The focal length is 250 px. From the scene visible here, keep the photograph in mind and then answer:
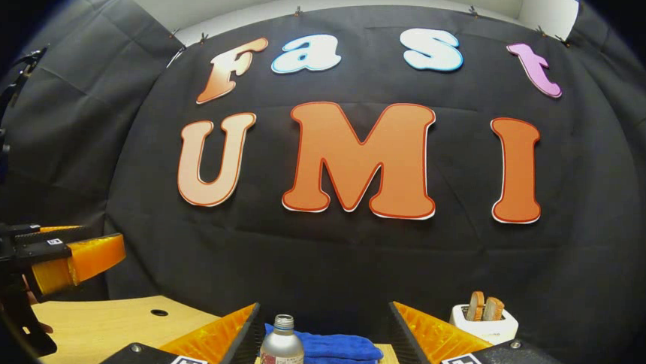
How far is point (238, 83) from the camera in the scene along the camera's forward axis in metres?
0.85

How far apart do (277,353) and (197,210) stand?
59.5 centimetres

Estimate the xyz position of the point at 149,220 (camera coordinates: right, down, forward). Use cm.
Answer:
(-68.7, 15.4, 76.3)

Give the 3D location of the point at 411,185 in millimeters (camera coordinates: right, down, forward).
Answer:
(210, 6, 549)

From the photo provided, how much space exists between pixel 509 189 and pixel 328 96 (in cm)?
58.5

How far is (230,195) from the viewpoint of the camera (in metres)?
0.68

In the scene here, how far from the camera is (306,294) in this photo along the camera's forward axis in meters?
0.57

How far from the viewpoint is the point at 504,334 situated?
9.65 inches

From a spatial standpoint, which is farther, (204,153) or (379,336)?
(204,153)

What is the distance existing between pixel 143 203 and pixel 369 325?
0.97 meters

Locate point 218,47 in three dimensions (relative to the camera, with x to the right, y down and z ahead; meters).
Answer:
(-0.556, -0.850, 1.034)

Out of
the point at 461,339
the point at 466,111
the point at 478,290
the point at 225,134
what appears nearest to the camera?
the point at 461,339

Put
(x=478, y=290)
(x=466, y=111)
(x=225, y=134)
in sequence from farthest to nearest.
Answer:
(x=225, y=134) > (x=466, y=111) > (x=478, y=290)

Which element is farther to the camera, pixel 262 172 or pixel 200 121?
pixel 200 121

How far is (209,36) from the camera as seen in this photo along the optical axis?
1128mm

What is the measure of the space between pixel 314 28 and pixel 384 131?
69.5 cm

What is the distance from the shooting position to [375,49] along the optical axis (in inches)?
28.18

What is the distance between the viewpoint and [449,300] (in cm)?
46.8

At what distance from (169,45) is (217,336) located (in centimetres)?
198.6

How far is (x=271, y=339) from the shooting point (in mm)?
265

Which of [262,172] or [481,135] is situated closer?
[481,135]

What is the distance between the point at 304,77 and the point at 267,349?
834 mm

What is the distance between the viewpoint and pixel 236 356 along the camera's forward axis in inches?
3.06
